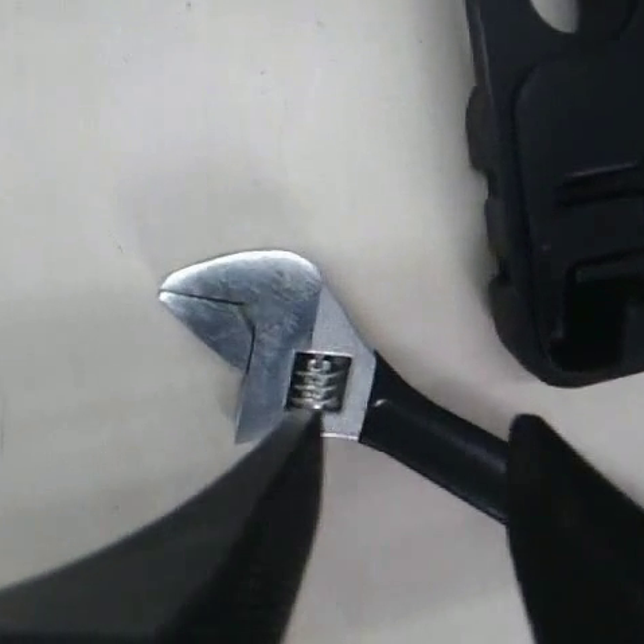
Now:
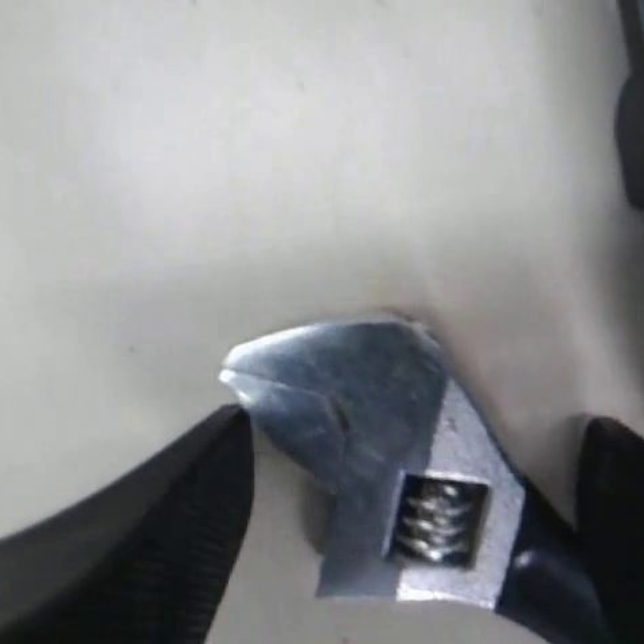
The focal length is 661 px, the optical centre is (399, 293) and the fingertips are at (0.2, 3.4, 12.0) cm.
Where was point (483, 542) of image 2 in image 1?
[349, 395]
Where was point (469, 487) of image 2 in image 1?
[338, 360]
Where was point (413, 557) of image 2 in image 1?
[302, 408]
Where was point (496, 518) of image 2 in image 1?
[358, 378]
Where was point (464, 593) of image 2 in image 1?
[337, 431]
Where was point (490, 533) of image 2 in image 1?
[353, 389]
